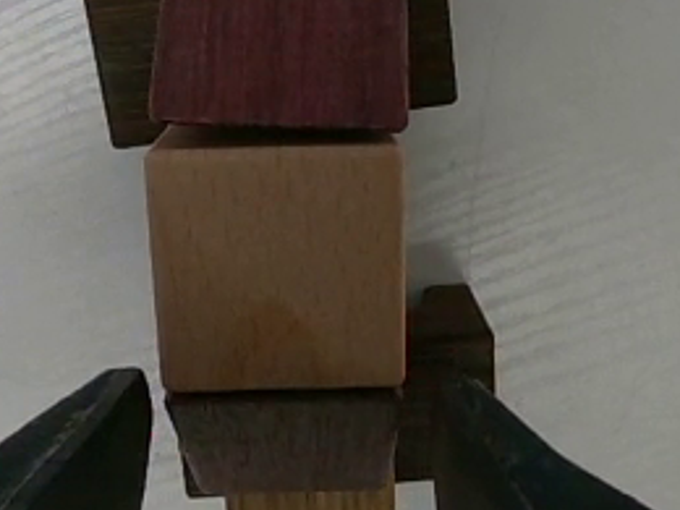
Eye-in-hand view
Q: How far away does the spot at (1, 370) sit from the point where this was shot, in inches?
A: 8.5 in
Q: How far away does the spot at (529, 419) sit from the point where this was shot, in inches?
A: 8.8 in
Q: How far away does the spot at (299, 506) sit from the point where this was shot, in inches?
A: 7.0 in
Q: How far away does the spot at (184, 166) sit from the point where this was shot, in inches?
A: 4.6 in
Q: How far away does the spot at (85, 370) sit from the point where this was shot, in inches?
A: 8.6 in
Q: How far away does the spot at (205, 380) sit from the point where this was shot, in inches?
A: 4.9 in
